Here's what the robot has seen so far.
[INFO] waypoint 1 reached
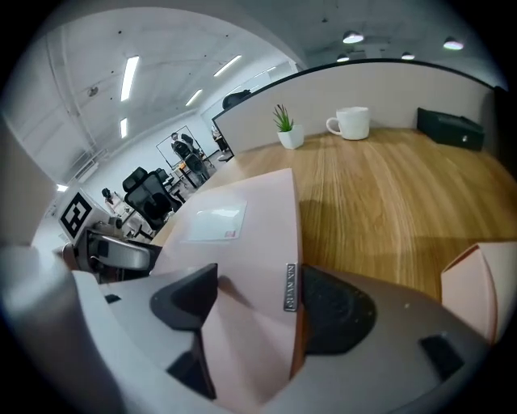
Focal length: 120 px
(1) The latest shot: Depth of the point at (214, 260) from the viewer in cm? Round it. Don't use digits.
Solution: Eleven centimetres
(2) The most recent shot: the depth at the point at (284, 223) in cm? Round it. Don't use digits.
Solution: Eleven centimetres
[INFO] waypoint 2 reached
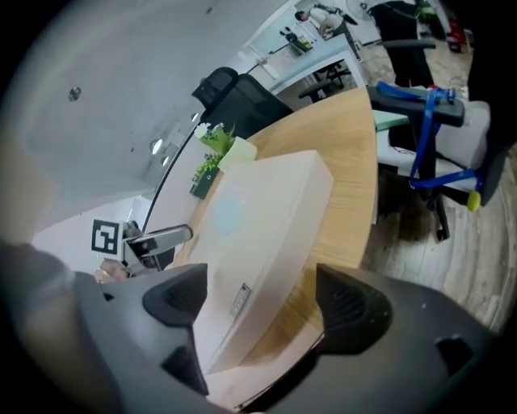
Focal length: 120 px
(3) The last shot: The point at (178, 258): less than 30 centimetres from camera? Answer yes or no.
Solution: No
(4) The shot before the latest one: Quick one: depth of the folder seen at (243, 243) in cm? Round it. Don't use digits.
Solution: Eleven centimetres
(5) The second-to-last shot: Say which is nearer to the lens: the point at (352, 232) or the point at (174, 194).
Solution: The point at (352, 232)
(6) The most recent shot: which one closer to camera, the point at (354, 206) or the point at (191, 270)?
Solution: The point at (191, 270)
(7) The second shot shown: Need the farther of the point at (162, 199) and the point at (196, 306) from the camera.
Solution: The point at (162, 199)
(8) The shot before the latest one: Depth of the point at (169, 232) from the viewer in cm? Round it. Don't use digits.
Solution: Thirty-two centimetres
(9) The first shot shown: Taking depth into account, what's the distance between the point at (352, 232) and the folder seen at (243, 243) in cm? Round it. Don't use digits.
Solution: Thirteen centimetres
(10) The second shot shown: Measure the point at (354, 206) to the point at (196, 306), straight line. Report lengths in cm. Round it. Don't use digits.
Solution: Sixteen centimetres
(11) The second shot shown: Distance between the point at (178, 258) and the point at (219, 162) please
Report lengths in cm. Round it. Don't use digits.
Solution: Sixty-one centimetres
